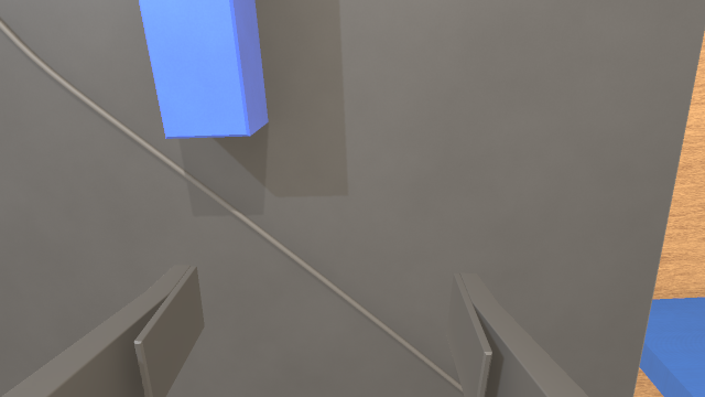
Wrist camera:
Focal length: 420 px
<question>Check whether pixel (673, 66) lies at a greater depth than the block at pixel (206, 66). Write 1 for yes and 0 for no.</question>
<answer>1</answer>
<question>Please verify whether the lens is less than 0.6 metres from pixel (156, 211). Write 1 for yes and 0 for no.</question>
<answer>1</answer>
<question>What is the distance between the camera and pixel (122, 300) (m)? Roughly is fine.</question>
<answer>About 0.27 metres.</answer>
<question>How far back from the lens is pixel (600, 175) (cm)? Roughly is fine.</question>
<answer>Its depth is about 23 centimetres.</answer>
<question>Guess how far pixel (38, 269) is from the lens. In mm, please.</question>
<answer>Roughly 264 millimetres from the viewpoint.</answer>
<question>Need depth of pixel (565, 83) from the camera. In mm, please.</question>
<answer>About 212 millimetres from the camera.</answer>
